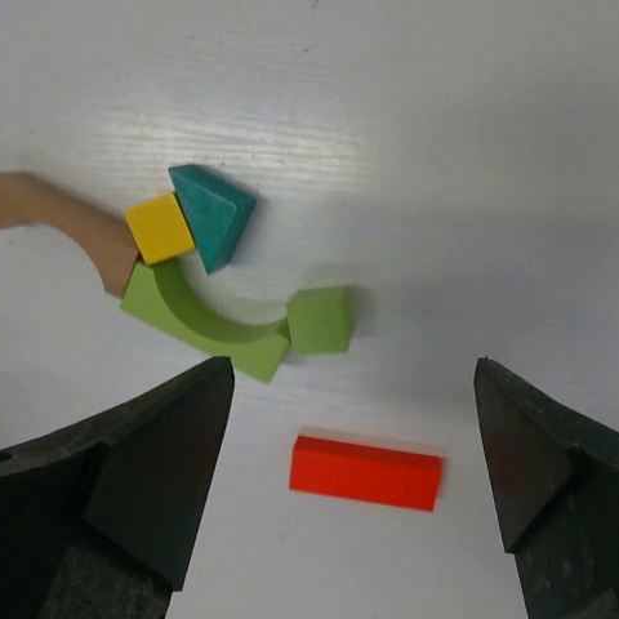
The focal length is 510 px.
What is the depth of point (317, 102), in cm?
21.5
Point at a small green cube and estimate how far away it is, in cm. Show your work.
Position in the image: (321, 316)
Edges: (317, 290), (323, 352)
Span in pixels = sqrt((323 - 317)^2 + (352 - 290)^2) = 62 px
Actual span ≈ 2.8 cm
Depth = focal length * actual span / span in pixels = 510 * 2.8 / 62 = 23.0 cm
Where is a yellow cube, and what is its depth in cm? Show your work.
Position in the image: (157, 222)
Edges: (148, 202), (171, 256)
Span in pixels = sqrt((171 - 148)^2 + (256 - 202)^2) = 59 px
Actual span ≈ 2.4 cm
Depth = focal length * actual span / span in pixels = 510 * 2.4 / 59 = 20.7 cm
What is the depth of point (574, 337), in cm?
23.6
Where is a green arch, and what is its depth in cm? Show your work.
Position in the image: (160, 297)
Edges: (131, 275), (284, 354)
Span in pixels = sqrt((284 - 131)^2 + (354 - 275)^2) = 172 px
Actual span ≈ 7.5 cm
Depth = focal length * actual span / span in pixels = 510 * 7.5 / 172 = 22.2 cm
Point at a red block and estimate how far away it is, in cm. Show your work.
Position in the image: (338, 470)
Edges: (291, 462), (439, 485)
Span in pixels = sqrt((439 - 291)^2 + (485 - 462)^2) = 150 px
Actual span ≈ 7.4 cm
Depth = focal length * actual span / span in pixels = 510 * 7.4 / 150 = 25.2 cm
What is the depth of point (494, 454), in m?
0.129
